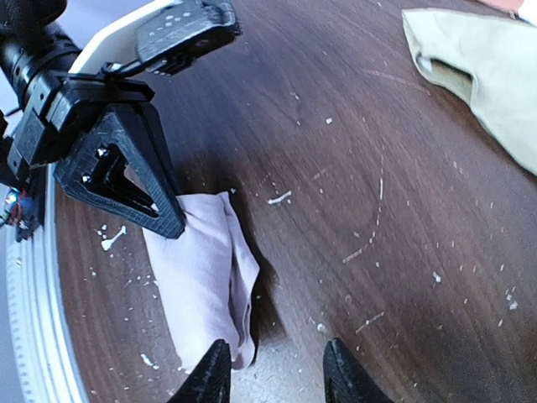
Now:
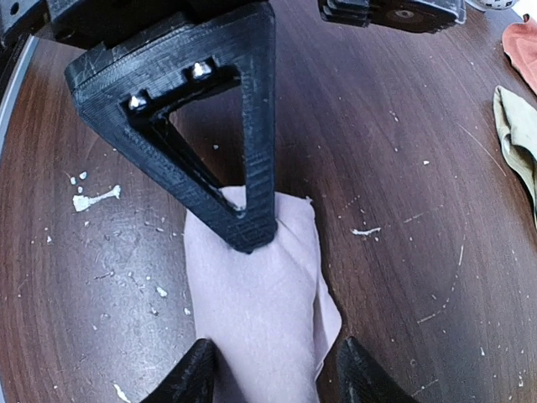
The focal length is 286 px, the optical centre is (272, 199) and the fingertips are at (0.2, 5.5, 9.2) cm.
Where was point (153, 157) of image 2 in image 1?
[106, 203]
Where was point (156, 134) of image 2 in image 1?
[109, 189]
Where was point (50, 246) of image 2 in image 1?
[95, 277]
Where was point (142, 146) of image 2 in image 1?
[98, 199]
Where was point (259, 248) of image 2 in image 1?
[182, 233]
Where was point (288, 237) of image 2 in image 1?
[194, 220]
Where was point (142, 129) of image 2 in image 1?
[98, 189]
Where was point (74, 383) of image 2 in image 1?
[120, 361]
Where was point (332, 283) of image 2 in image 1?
[259, 246]
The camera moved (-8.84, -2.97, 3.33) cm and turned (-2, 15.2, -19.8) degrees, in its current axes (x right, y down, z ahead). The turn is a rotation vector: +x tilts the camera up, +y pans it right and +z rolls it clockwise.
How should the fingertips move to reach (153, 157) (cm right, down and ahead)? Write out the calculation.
In image 1: (106, 203)
Lens distortion: too large to triangulate
Depth by eye ≈ 8.3 cm
Right of the camera ≈ -3.7 cm
Down from the camera ≈ -1.3 cm
Offset = (right, down, depth) - fingertips = (-3.7, -1.3, 8.3) - (0.2, 5.5, 9.2) = (-3.9, -6.8, -0.9) cm
Between the fingers? no
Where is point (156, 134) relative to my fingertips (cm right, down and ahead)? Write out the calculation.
In image 1: (109, 189)
Lens distortion: too large to triangulate
Depth by eye ≈ 8.7 cm
Right of the camera ≈ -3.8 cm
Down from the camera ≈ -2.1 cm
Offset = (right, down, depth) - fingertips = (-3.8, -2.1, 8.7) - (0.2, 5.5, 9.2) = (-4.0, -7.6, -0.5) cm
Between the fingers? no
